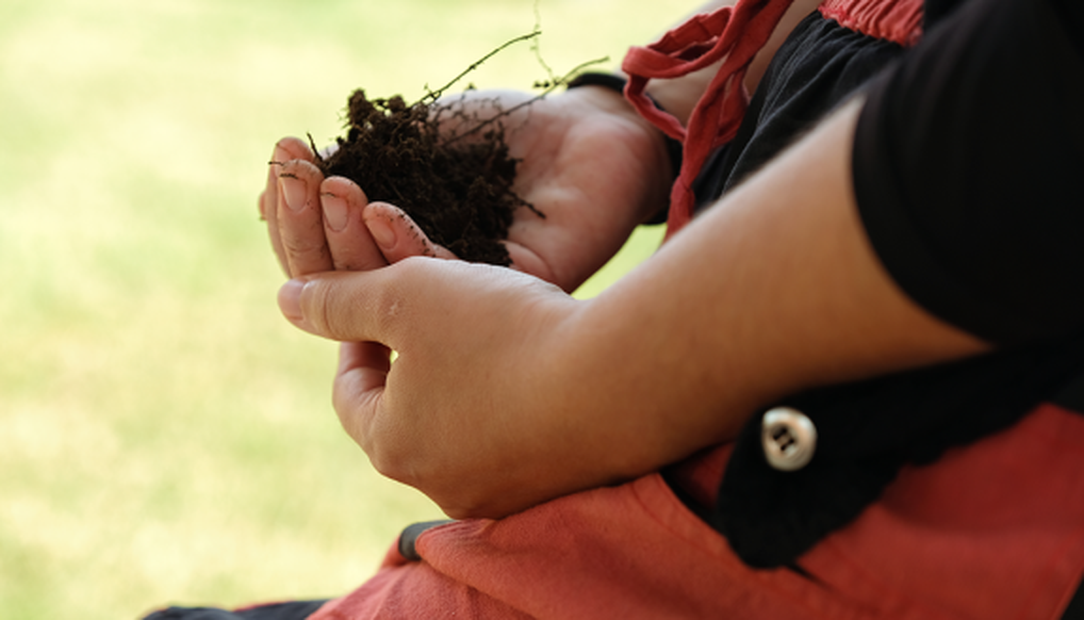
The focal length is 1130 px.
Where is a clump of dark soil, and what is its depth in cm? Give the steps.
Location: (434, 170)
Endpoints: (347, 115), (543, 215)
Apparent size = √((543 - 347)² + (215 - 115)²) = 220 px
Physical size ≈ 8.5 cm
Depth = focal length · physical size / apparent size = 1130 · 8.5 / 220 = 43.7 cm
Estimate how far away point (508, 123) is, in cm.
49.2
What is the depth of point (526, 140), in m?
0.49
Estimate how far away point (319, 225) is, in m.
0.41
